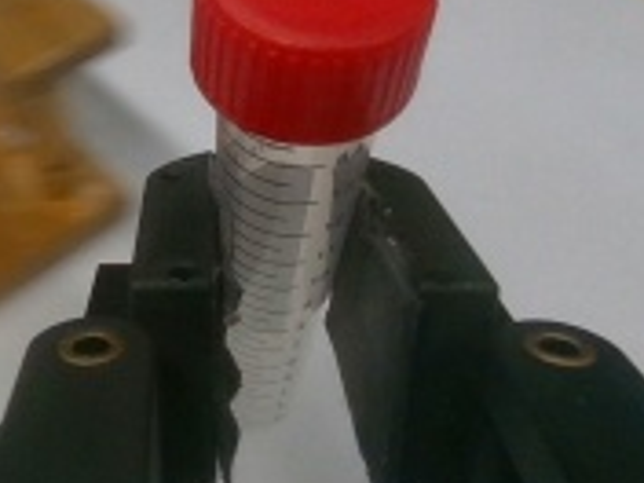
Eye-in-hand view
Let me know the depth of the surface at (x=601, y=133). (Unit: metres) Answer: Approximately 0.330 m.
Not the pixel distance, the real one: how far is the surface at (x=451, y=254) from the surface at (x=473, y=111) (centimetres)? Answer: Approximately 25.6 cm.
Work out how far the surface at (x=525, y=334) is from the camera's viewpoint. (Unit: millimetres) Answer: Approximately 76 mm.
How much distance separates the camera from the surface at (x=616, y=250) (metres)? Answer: Approximately 0.296 m.
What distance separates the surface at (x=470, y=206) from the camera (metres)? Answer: Approximately 0.296 m.
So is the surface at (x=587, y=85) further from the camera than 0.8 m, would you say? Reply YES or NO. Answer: NO.
